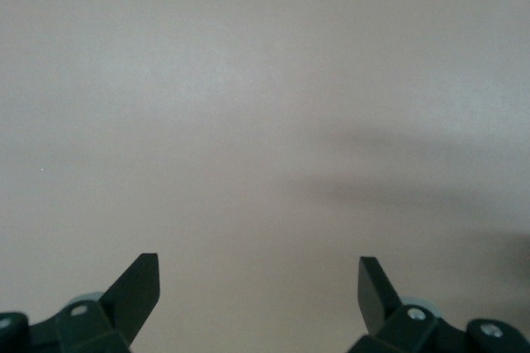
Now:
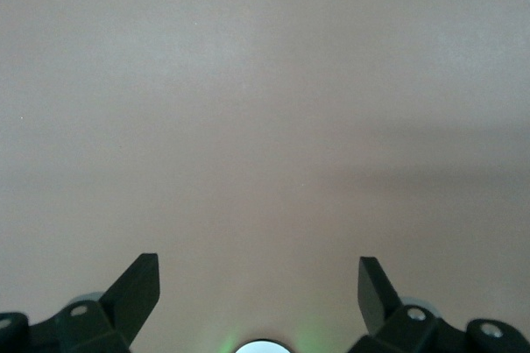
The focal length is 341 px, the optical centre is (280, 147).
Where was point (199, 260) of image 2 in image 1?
[207, 334]
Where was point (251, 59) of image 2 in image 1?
[288, 140]
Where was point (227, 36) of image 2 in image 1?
[266, 115]
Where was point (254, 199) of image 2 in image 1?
[273, 277]
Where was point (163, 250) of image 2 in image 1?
[171, 319]
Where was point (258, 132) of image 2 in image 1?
[286, 212]
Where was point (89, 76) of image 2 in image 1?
[121, 137]
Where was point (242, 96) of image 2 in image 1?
[274, 175]
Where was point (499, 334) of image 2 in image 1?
on the gripper
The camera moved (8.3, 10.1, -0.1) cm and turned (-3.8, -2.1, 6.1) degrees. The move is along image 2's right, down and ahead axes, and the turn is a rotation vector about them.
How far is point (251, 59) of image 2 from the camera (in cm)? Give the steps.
Same point in image 1: (288, 140)
Lens distortion: small
With the camera's turn undone = (288, 140) rotated by (3.8, 2.1, -6.1) degrees = (299, 116)
Parallax in y = 116 − 59 = 57 px
Pixels from centre = 116 − 147 = -31 px
Depth = (focal length × move down − pixels from centre × move ahead) / parallax = (341 × 10.1 − (-31) × (-0.1)) / 57 = (3444.1 − 3.1) / 57 = 3441 / 57 = 60.4 cm
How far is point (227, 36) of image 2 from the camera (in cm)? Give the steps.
Same point in image 1: (266, 115)
Lens distortion: small
With the camera's turn undone = (266, 115) rotated by (3.8, 2.1, -6.1) degrees = (274, 93)
Parallax in y = 93 − 36 = 57 px
Pixels from centre = 93 − 147 = -54 px
Depth = (focal length × move down − pixels from centre × move ahead) / parallax = (341 × 10.1 − (-54) × (-0.1)) / 57 = (3444.1 − 5.4) / 57 = 3438.7 / 57 = 60.3 cm
